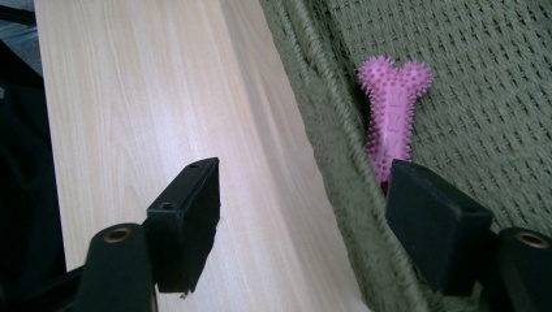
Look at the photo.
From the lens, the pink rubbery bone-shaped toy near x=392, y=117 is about 0.22m away.
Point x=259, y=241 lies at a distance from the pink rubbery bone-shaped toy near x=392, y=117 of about 0.15m.
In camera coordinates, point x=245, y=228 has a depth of 0.24m.
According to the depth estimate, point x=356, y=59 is 0.26m from the camera.
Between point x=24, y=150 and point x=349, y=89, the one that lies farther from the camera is point x=24, y=150.
